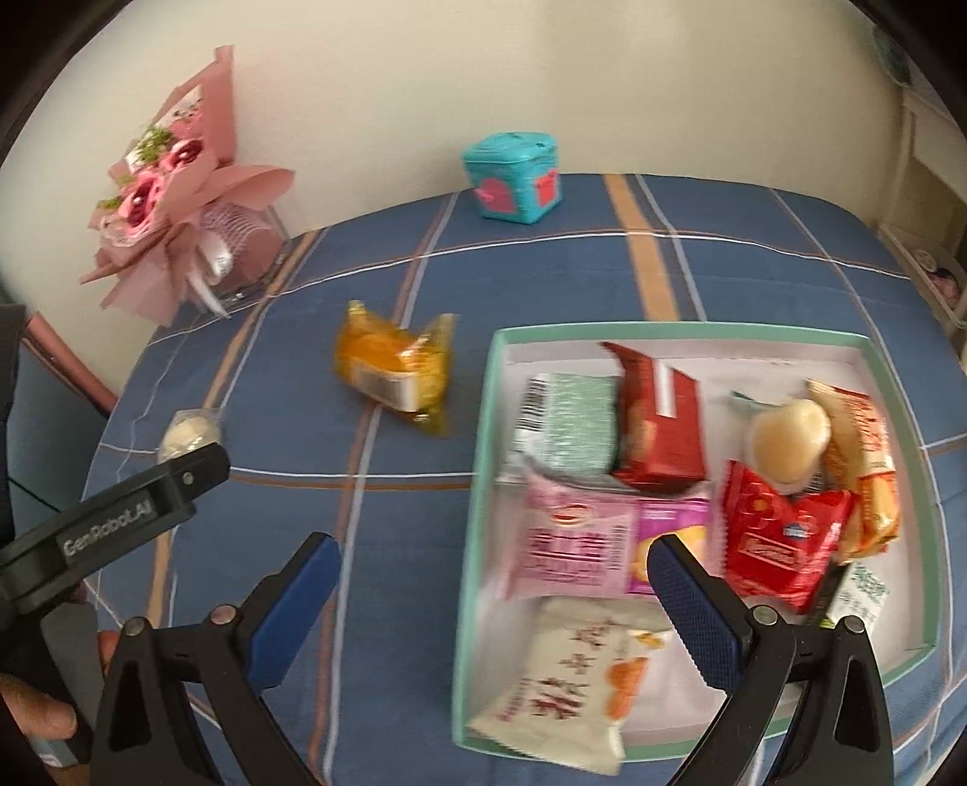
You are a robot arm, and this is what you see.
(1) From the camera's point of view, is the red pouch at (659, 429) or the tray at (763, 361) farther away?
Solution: the tray
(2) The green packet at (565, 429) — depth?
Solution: 0.181 m
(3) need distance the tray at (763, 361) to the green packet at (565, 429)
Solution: 0.160 m
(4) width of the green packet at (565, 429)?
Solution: 0.051 m
